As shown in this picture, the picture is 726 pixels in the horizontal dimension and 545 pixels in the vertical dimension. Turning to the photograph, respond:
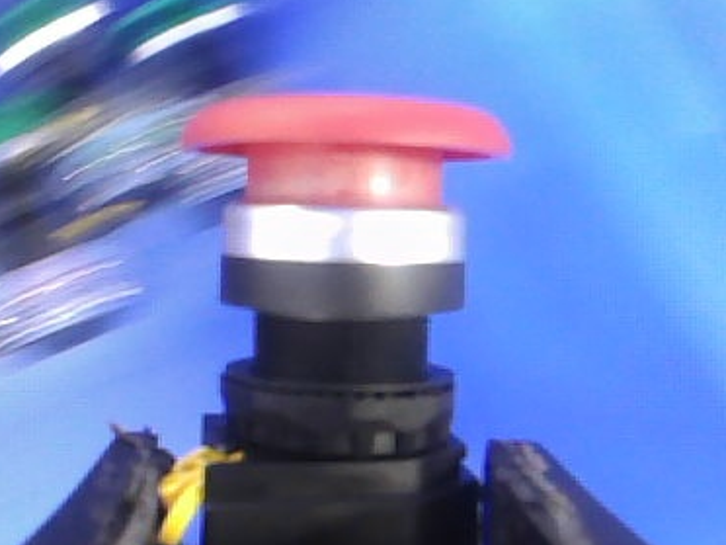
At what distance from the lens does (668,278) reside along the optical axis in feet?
0.794

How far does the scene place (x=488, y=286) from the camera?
0.262 metres

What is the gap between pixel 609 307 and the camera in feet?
0.810

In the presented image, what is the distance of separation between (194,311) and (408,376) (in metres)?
0.248

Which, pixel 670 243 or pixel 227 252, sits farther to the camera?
pixel 670 243

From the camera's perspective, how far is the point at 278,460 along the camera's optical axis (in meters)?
0.105

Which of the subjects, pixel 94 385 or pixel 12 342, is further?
pixel 94 385

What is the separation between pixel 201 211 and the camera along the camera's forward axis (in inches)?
13.52

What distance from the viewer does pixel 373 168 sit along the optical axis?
0.344 ft

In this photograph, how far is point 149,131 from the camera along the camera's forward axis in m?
0.337

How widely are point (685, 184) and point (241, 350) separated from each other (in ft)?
0.551

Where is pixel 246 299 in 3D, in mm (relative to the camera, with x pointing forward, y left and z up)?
(109, 13, -3)

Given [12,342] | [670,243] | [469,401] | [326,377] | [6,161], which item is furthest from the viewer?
[6,161]

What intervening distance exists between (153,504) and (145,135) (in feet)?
0.843

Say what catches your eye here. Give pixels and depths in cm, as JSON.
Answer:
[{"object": "red button", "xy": [346, 135], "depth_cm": 10.1}]

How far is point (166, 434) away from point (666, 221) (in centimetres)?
18.0

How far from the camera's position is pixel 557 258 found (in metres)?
0.251

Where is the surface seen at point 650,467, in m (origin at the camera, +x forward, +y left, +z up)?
(0.243, -0.071, -0.049)
